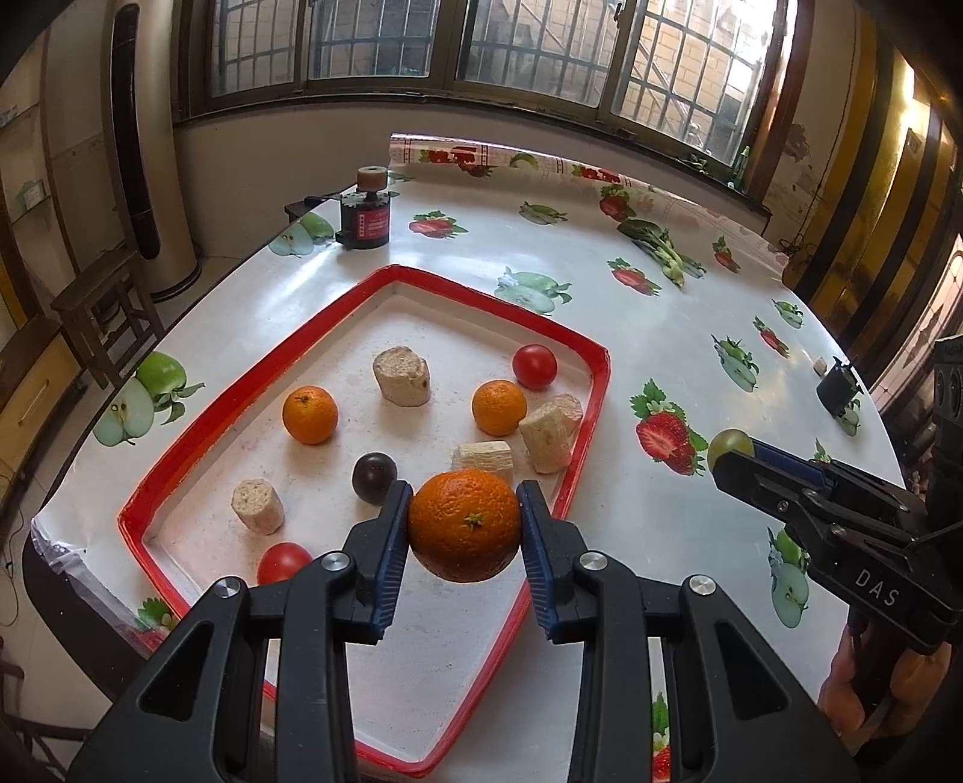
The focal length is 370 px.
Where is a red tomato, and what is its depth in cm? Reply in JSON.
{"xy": [533, 362], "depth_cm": 25.6}
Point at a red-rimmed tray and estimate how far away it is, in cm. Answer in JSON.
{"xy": [195, 455], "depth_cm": 18.3}
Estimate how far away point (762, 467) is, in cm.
11.6
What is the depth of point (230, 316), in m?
0.276
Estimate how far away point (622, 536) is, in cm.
20.6
